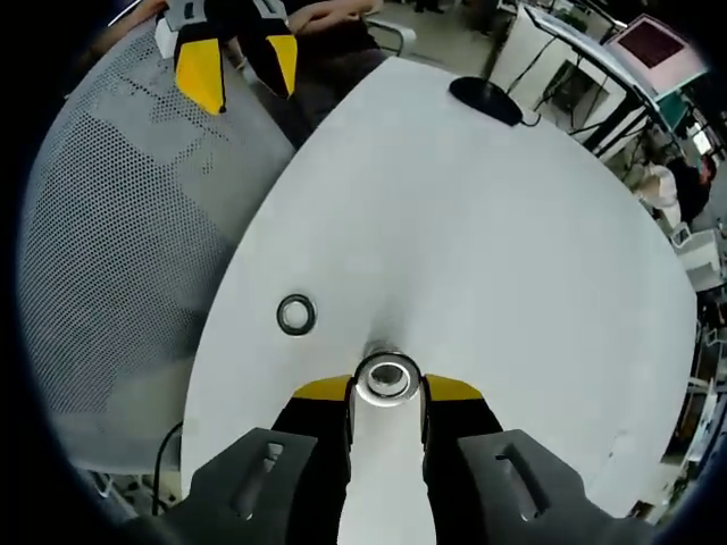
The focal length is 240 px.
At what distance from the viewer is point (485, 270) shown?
210mm

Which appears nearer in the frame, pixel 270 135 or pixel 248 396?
pixel 248 396

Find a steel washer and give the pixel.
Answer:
(386, 378)

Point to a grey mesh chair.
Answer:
(102, 227)

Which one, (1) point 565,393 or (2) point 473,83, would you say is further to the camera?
(2) point 473,83

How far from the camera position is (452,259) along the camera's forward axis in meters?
0.211

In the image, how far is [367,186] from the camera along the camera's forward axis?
224mm

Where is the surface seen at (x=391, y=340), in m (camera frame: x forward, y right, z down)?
(0.194, 0.011, 0.056)

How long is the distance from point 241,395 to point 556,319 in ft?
1.062

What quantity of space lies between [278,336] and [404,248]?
13.6 centimetres

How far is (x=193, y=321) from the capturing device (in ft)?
0.661

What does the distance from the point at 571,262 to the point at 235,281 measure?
364mm

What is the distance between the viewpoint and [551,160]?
0.819ft

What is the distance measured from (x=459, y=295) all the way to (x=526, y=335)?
0.084m

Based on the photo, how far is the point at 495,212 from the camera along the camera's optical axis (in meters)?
0.224

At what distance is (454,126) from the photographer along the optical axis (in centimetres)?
25.0

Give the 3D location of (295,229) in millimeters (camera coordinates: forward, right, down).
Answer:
(213, -76, -39)

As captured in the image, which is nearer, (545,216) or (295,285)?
(295,285)

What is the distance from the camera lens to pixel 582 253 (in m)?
0.220
